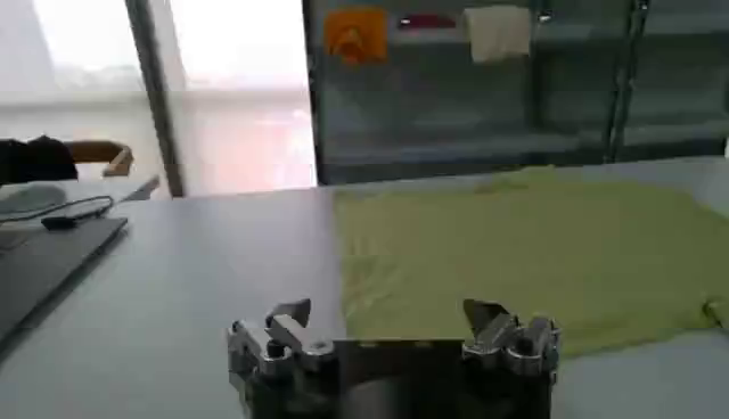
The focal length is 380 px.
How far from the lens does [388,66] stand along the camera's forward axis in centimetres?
149.1

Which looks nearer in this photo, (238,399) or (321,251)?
(238,399)

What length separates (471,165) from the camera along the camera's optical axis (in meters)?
1.628

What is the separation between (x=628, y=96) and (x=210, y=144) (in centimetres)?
164.7

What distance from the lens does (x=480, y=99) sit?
1.583 m

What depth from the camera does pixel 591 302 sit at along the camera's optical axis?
0.326m

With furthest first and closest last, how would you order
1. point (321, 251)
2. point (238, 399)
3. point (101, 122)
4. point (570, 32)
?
point (101, 122) > point (570, 32) > point (321, 251) > point (238, 399)

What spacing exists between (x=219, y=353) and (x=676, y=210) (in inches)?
23.48

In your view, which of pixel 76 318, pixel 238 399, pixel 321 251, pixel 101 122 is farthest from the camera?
pixel 101 122

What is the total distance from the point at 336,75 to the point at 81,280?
1258 mm

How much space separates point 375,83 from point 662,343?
54.78 inches

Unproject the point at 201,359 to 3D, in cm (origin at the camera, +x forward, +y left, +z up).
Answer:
(28.4, 12.5, -11.0)

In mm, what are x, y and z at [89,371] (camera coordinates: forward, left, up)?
(276, 205, -117)

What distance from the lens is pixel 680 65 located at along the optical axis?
1.620 meters

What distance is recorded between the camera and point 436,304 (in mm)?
335

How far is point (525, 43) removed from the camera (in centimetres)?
117.2

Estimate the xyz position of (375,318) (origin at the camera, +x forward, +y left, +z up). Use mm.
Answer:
(319, -8, -88)

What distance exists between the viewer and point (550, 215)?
20.19 inches

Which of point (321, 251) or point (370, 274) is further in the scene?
point (321, 251)

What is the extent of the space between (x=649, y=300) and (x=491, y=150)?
99.2 cm

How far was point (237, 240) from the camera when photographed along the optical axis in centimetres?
48.4

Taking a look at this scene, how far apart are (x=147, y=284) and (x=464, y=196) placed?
0.450 m

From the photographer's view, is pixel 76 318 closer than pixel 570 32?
Yes
